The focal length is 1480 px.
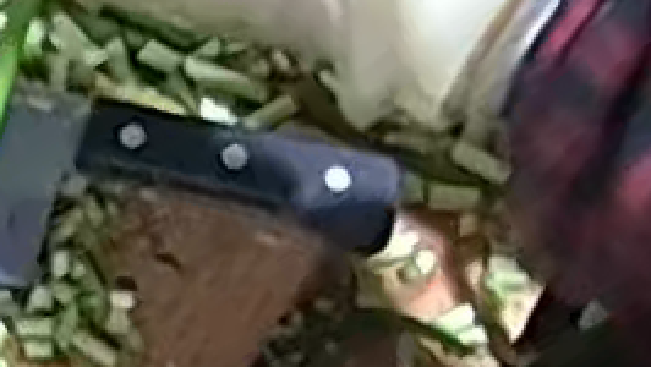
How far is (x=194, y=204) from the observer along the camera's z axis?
461 millimetres

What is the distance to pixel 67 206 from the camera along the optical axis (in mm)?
459

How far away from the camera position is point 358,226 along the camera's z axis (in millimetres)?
448

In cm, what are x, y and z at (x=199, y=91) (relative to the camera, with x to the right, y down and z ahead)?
(-4.1, -3.0, 48.6)

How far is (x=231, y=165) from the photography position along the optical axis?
17.78 inches

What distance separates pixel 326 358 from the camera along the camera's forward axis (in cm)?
45.5

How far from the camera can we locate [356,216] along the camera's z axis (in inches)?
17.63

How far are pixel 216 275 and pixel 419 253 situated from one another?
64mm

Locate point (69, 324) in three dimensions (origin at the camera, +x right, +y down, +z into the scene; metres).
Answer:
(-0.077, 0.042, 0.443)

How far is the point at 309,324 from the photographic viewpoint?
1.509ft

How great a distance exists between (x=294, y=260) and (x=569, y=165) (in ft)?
0.624

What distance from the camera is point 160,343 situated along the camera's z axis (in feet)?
1.456

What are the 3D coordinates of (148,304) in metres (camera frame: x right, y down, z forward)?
(-0.054, 0.037, 0.449)

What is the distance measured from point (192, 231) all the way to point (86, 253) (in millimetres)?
33

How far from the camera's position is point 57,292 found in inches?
17.57
